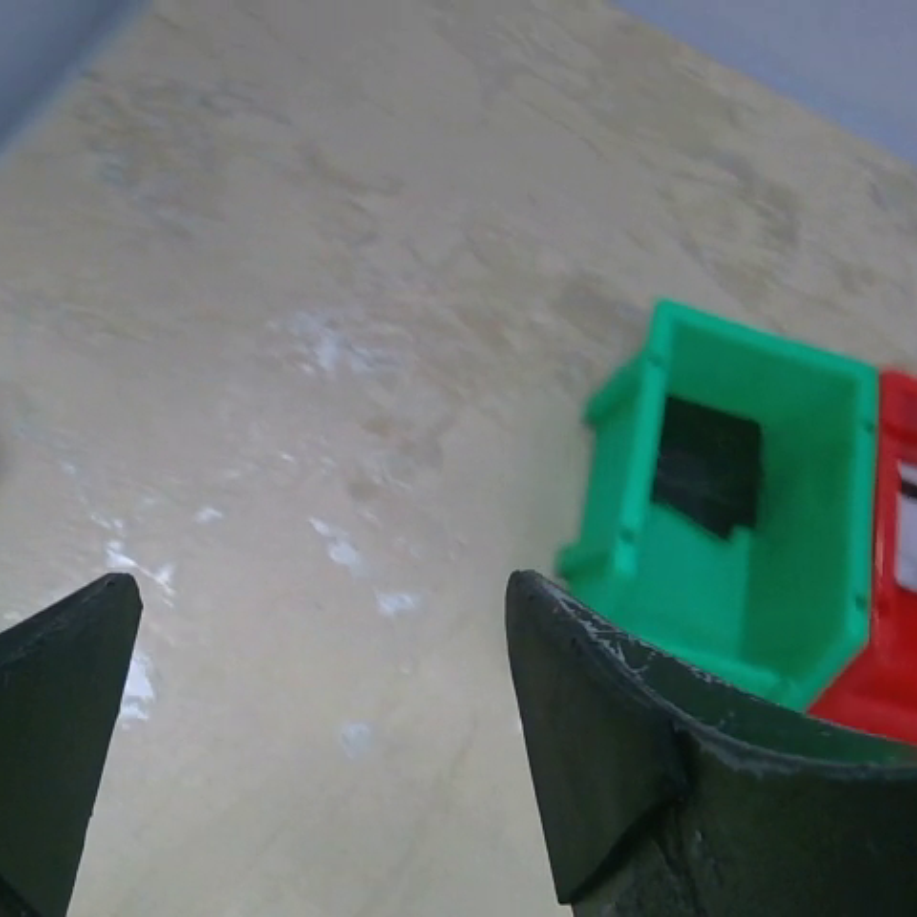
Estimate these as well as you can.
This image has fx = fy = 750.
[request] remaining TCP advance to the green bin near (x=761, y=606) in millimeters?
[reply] 125
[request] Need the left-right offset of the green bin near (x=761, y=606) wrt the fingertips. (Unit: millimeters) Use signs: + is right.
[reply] 222
